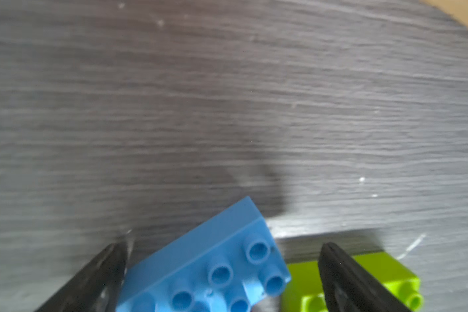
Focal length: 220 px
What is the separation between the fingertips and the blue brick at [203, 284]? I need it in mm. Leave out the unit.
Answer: 13
